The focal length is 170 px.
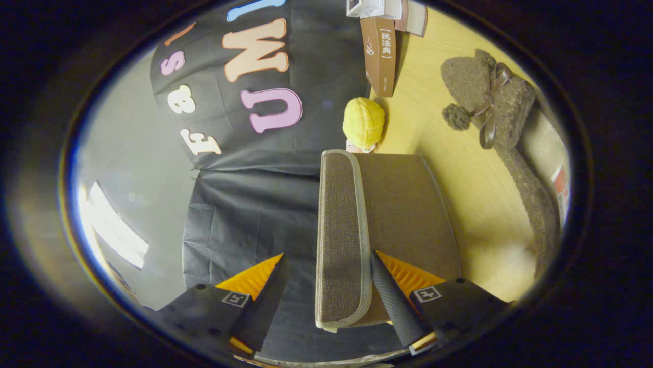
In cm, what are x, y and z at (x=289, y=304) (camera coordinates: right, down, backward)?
(-24.5, 75.7, -73.4)

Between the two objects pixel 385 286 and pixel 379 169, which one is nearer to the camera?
pixel 385 286

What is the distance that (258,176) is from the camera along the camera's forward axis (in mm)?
1090

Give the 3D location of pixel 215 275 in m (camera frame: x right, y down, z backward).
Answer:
(-0.772, 0.649, -0.769)

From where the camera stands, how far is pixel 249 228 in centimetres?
94.4

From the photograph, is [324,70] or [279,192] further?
[279,192]

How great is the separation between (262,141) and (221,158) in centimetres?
42.3

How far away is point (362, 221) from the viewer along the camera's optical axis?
6.52 inches

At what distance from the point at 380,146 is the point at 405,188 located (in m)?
0.327

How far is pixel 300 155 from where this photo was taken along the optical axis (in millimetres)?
1046

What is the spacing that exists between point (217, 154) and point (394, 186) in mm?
1268

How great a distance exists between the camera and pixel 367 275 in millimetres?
128

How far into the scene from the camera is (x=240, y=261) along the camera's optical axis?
2.758 feet

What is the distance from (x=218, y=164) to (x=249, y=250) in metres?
0.788

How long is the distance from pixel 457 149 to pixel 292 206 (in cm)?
96.2

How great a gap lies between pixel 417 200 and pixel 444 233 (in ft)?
0.204

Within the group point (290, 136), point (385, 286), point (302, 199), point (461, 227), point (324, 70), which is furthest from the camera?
point (302, 199)

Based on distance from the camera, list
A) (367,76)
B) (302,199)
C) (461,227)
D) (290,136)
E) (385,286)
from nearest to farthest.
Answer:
(385,286) < (461,227) < (367,76) < (290,136) < (302,199)

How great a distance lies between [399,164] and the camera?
9.29 inches

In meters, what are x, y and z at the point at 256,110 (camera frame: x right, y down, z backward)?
(-0.401, -0.494, -0.738)

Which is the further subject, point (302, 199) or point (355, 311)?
point (302, 199)

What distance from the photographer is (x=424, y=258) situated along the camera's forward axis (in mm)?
151

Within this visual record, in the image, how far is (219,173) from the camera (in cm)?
110.2
